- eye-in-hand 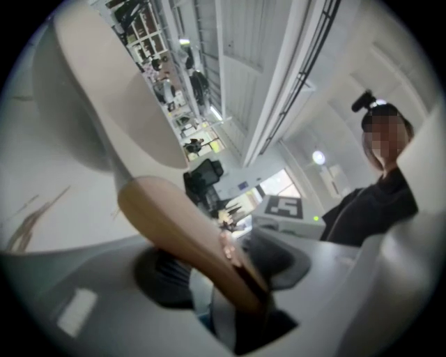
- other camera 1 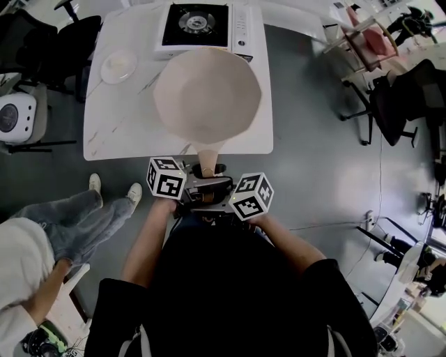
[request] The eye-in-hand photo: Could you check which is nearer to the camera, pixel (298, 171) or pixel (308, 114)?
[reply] Pixel (308, 114) is closer.
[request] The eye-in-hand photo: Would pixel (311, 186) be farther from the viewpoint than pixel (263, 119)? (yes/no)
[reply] yes
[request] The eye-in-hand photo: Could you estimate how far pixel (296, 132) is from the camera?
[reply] 4.19 metres, roughly.
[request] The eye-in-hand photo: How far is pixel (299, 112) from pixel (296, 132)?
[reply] About 1.34 metres.
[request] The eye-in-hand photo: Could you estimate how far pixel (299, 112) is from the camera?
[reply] 3.05 metres from the camera.
